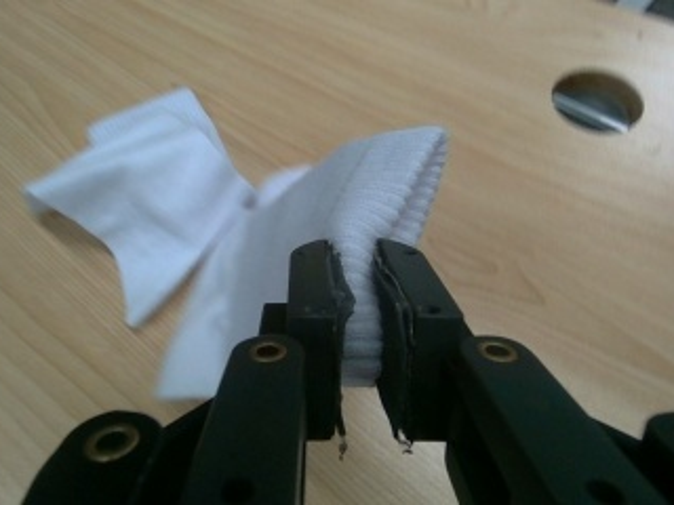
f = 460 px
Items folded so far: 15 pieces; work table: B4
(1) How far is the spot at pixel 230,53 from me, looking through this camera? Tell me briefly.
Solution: It's 30.3 cm away.
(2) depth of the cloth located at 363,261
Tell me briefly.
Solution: Depth: 10.6 cm.
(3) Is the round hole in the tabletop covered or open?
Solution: Open
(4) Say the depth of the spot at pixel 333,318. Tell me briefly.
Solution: The spot at pixel 333,318 sits about 7.8 cm away.
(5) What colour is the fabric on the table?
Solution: White
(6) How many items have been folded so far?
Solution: 15 pieces
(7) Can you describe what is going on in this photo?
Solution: A black two-fingered gripper is pinching the ribbed edge of a piece of white fabric. The rest of the fabric lies loosely on a light wood-grain tabletop. There is a round hole in the tabletop towards the upper right.
